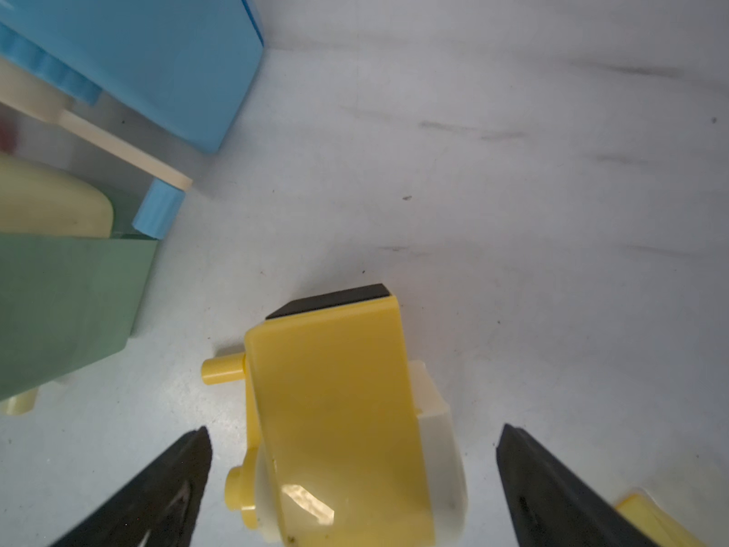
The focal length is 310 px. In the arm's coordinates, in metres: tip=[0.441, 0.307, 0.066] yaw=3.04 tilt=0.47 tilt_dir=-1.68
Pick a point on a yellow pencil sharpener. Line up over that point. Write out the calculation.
Yellow pencil sharpener: pixel (350, 473)
Spot straight below the gripper: (352, 448)
Error right in the picture ~ 0.000 m
Error up in the picture ~ -0.008 m
Picture right, in the arm's axes = (cos(yaw), sin(yaw)) = (cos(3.04), sin(3.04)) = (-0.995, 0.101)
Picture up, in the arm's axes = (-sin(yaw), cos(yaw)) = (-0.101, -0.995)
Move = error right * picture right + error up * picture up = 0.000 * (-0.995, 0.101) + (-0.008) * (-0.101, -0.995) = (0.001, 0.008) m
Goal = tip + move = (0.441, 0.307) + (0.001, 0.008) = (0.442, 0.315) m
Distance to move = sqrt(0.001**2 + 0.008**2) = 0.008 m
Already lined up (within 0.02 m)? 0.008 < 0.02, so yes
